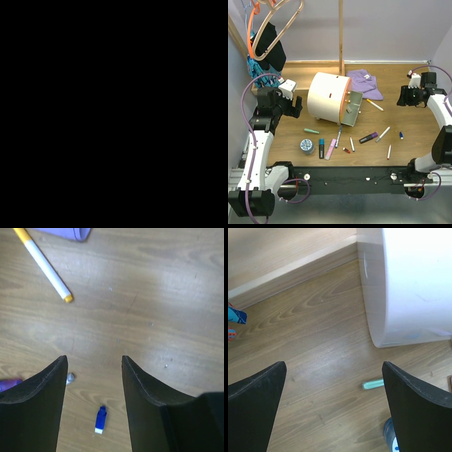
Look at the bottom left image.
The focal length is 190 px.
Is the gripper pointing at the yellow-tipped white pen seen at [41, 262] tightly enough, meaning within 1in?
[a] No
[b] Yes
a
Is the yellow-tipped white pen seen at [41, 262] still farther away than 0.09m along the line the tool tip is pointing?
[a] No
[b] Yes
b
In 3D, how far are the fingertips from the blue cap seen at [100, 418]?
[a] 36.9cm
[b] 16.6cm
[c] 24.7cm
b
